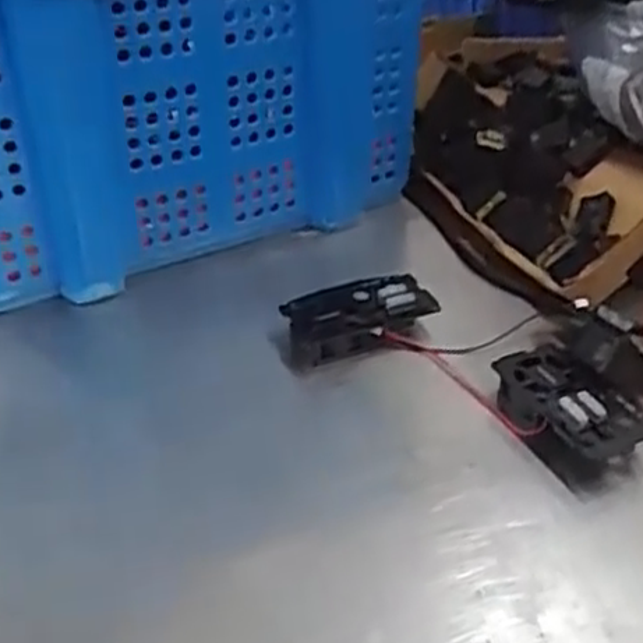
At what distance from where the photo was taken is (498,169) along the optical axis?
2.272ft

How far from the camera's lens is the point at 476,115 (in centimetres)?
72.9

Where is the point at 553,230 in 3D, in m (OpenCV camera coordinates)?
(0.159, -0.062, 0.630)

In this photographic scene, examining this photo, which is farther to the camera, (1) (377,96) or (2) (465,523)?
(1) (377,96)

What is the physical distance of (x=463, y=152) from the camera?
0.724 meters

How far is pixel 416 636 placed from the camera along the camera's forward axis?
1.352ft

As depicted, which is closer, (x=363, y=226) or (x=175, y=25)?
(x=175, y=25)

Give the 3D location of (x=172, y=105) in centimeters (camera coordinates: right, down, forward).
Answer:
(-9.6, -13.9, 60.2)

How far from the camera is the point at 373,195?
0.723 metres

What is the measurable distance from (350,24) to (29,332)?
29.9 cm

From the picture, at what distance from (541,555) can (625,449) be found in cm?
7.8

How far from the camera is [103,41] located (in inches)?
22.55

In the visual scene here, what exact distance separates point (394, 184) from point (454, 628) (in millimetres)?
396

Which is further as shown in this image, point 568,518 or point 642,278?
point 642,278

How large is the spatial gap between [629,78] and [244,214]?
0.933 feet

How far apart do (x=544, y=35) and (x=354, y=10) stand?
246 mm

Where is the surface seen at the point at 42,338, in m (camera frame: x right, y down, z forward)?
(-0.187, 0.011, 0.633)

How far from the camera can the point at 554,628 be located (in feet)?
1.364

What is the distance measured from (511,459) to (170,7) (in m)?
0.330

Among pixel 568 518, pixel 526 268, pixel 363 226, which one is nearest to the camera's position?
pixel 568 518

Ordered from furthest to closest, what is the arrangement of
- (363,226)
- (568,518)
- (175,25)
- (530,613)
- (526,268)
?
(363,226)
(526,268)
(175,25)
(568,518)
(530,613)

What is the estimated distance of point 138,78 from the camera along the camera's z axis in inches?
23.74

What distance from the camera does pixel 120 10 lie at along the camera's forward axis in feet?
1.782
